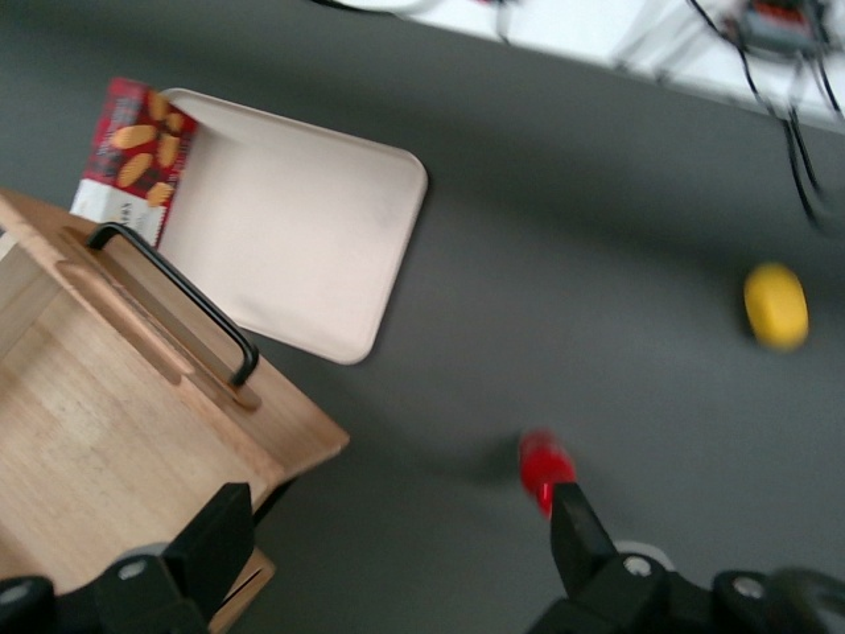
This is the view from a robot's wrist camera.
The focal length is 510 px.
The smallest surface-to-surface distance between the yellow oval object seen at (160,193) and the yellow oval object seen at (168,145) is 20 mm.
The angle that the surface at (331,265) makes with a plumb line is 89 deg.
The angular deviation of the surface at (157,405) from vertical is 84 deg.
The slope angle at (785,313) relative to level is 3 deg.
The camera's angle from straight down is 8 deg.
